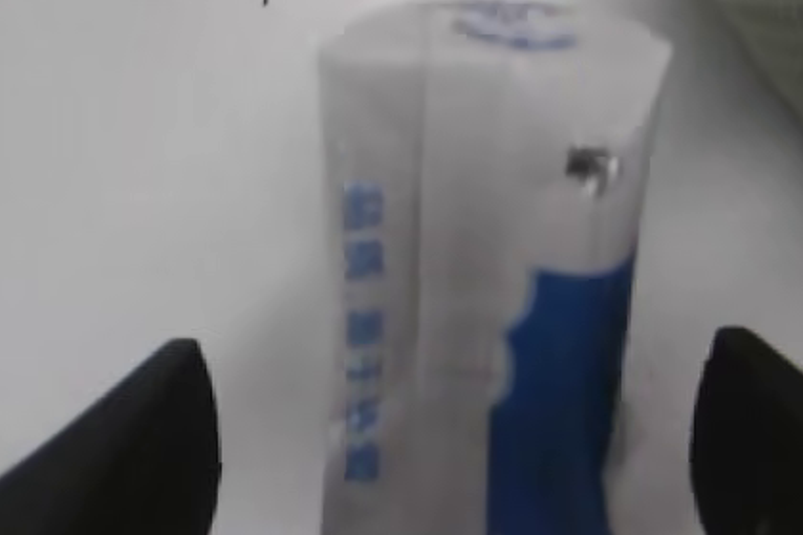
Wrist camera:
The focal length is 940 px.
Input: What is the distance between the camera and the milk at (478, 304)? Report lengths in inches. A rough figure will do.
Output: 4 inches
